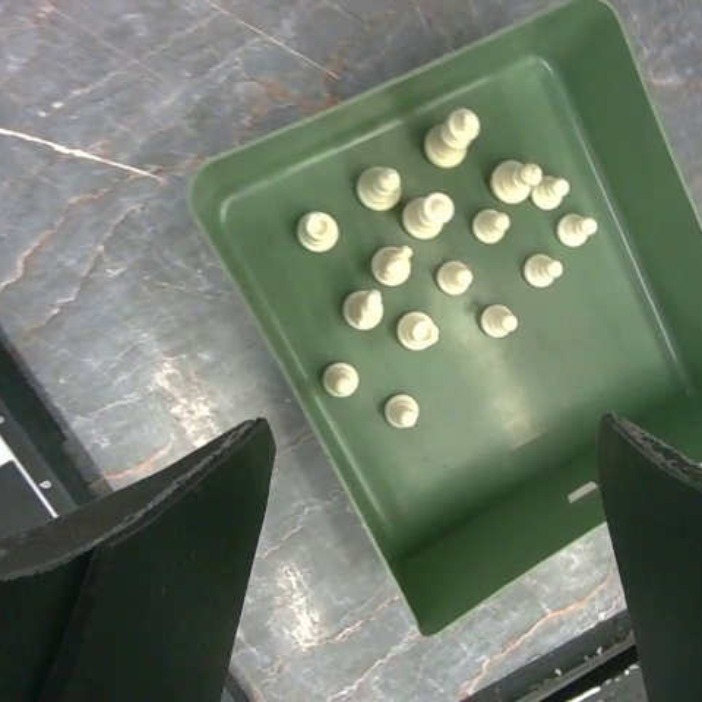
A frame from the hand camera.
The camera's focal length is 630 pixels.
Q1. Swinging the camera to the left, is the green tray at (468, 486) lost from view earlier or later than the middle of the current shot?
A1. earlier

Q2. Would it be wrong to say the part of the green tray at (468, 486) is in the left half of the picture?
A2. yes

